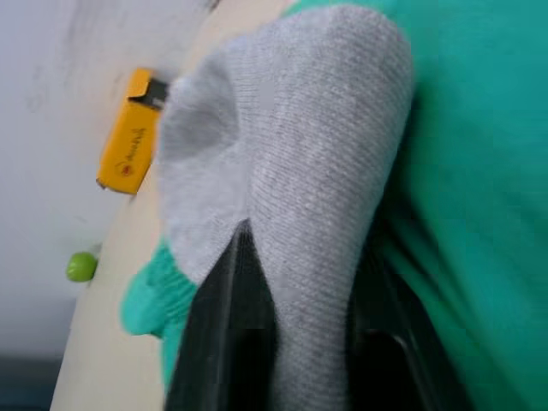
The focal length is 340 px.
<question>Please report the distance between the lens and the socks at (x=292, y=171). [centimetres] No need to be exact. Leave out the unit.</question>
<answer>6</answer>
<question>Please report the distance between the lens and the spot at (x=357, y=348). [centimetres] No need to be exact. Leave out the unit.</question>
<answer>6</answer>
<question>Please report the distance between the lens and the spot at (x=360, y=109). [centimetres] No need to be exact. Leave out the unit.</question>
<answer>6</answer>
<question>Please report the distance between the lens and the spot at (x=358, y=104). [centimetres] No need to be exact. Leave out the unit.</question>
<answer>6</answer>
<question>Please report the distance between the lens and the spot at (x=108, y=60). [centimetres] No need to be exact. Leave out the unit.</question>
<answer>63</answer>
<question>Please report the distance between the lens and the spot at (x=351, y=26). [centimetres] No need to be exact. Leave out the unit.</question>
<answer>6</answer>
